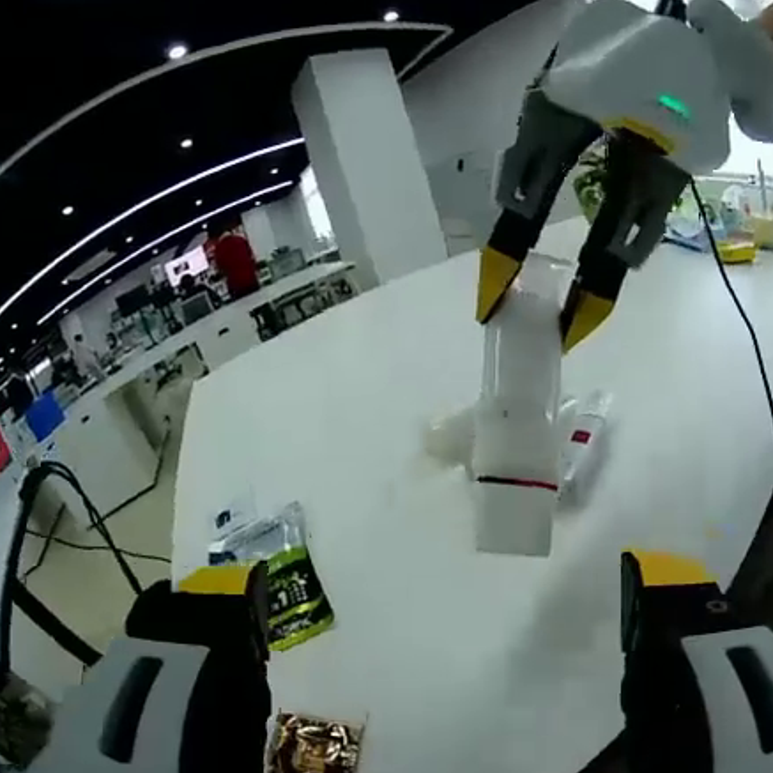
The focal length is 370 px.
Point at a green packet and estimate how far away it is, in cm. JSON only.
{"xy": [275, 540], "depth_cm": 31.3}
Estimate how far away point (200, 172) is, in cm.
341.8
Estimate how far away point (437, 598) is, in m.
0.23
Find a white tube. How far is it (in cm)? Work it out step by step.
Pixel: (515, 416)
Edge pixels: (480, 402), (558, 405)
Apparent size = sqrt((558 - 480)^2 + (405 - 402)^2) = 78 px
Actual size: about 4.0 cm
Distance from the camera = focal length * actual size / apparent size = 370 * 4.0 / 78 = 19.0 cm
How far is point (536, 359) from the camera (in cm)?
19.5
